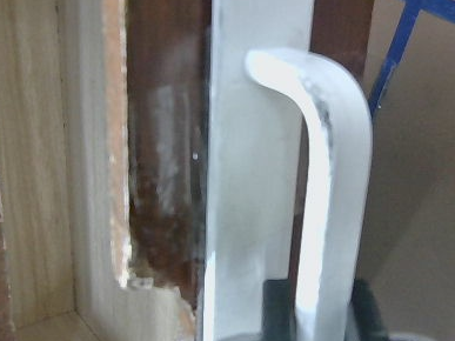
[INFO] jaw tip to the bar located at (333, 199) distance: 5 centimetres
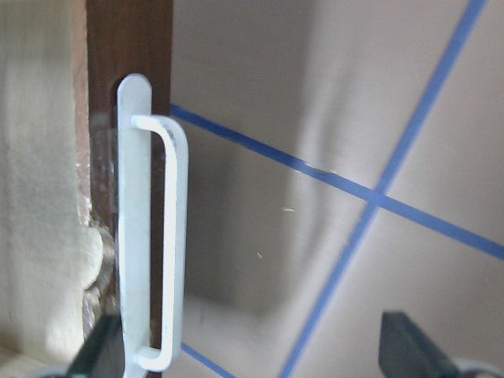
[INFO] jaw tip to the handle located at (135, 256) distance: 9 centimetres
